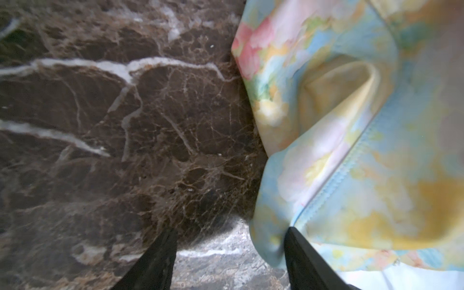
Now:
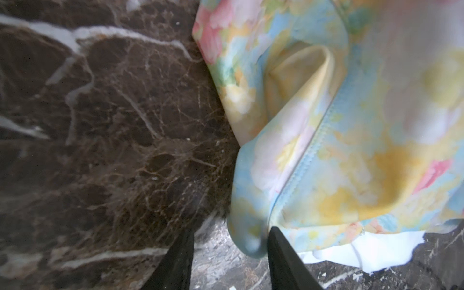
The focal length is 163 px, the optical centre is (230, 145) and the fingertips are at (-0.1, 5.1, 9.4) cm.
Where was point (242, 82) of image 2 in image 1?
[276, 97]
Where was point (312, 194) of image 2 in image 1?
[341, 214]
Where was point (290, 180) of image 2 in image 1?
[318, 195]
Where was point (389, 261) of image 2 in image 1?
out of view
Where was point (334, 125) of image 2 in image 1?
[373, 145]
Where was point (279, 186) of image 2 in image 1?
[305, 200]
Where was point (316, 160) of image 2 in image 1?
[348, 178]
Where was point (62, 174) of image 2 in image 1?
[119, 185]
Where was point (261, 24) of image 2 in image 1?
[301, 41]
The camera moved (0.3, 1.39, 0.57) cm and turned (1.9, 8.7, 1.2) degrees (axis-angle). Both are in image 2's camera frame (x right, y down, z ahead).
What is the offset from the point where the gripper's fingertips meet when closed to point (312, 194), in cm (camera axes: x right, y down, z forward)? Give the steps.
In image 1: (341, 214)
Lens distortion: small, but non-square pixels can throw off triangulation
Depth ≈ 9.2 cm
Right of the camera ≈ 4.7 cm
Down from the camera ≈ 2.6 cm
From the fingertips = (right, down, depth) − fingertips = (4.7, 2.6, 9.2) − (-0.1, 5.1, 9.4) = (4.8, -2.5, -0.2) cm
Between the fingers? no
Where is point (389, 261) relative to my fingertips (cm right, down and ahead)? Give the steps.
In image 1: out of view, so can't triangulate
Depth ≈ 13.7 cm
Right of the camera ≈ 13.5 cm
Down from the camera ≈ 9.2 cm
From the fingertips = (right, down, depth) − fingertips = (13.5, 9.2, 13.7) − (-0.1, 5.1, 9.4) = (13.6, 4.1, 4.3) cm
Between the fingers? no
